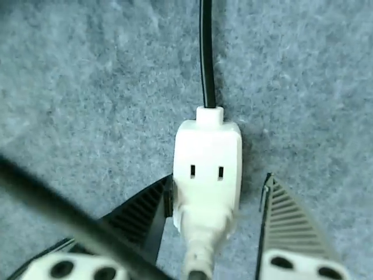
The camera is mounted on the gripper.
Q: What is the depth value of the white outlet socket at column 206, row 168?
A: 4.5 in.
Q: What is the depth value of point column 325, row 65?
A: 4.5 in.
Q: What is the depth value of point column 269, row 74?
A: 4.6 in.
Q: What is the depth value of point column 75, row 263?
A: 2.8 in.
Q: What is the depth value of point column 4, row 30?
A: 4.3 in.
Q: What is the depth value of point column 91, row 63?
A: 4.5 in.
